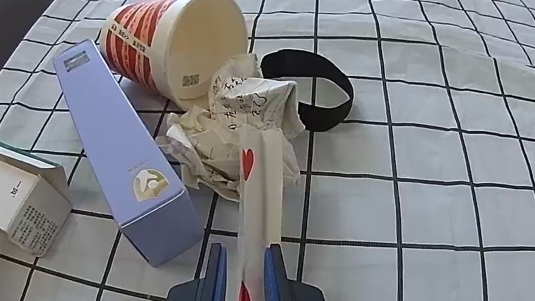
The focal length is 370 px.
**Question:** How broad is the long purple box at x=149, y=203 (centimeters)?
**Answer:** 3.0 centimeters

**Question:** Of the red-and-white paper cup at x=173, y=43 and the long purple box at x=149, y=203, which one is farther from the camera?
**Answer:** The red-and-white paper cup

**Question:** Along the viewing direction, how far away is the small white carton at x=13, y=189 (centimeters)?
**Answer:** 17.1 centimeters

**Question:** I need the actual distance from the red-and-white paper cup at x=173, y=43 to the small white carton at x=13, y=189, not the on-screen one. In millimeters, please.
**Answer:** 117 millimeters

